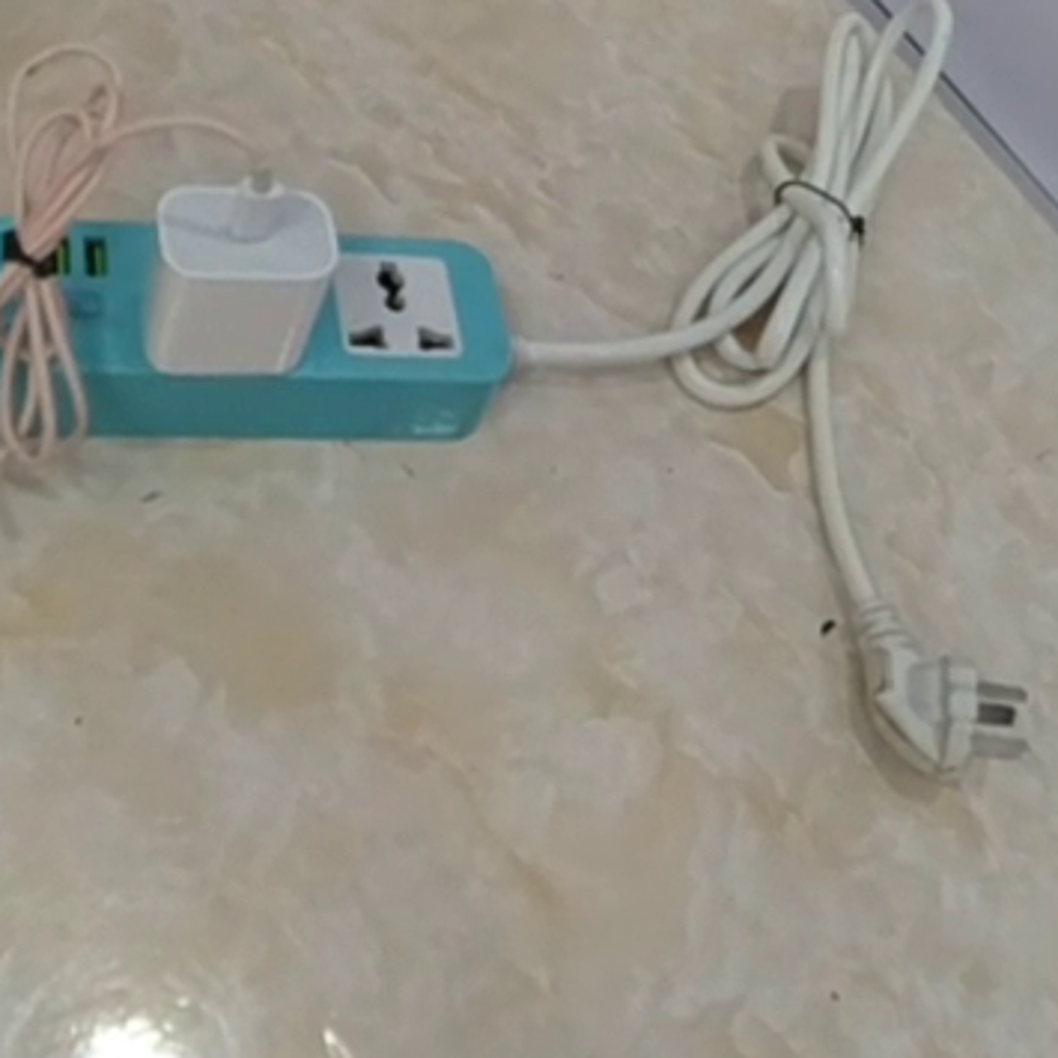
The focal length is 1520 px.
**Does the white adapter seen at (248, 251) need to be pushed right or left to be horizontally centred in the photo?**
right

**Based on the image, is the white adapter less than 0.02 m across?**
no

